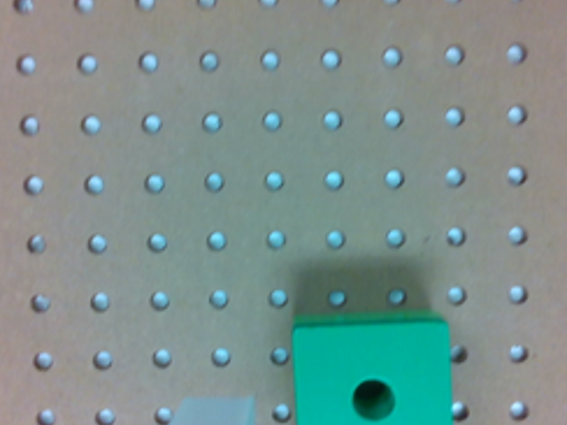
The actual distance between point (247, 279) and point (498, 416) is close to 12.2 centimeters.
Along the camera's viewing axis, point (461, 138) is 29.7 centimeters out.
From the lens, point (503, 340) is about 30.0 centimeters away.
